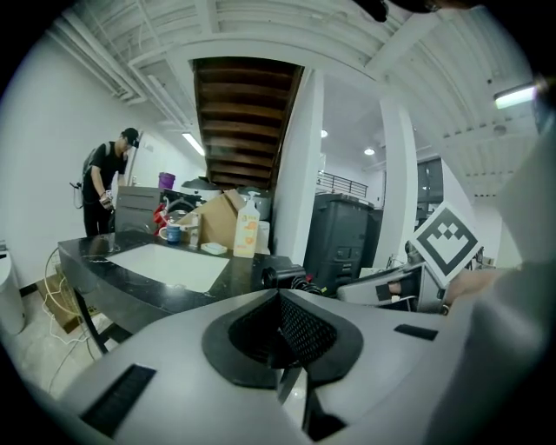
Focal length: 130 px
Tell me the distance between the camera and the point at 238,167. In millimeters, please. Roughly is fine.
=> ~2377 mm
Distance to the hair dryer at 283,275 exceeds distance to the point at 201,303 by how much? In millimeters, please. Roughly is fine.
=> ~95 mm
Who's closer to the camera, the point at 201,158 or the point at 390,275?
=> the point at 390,275
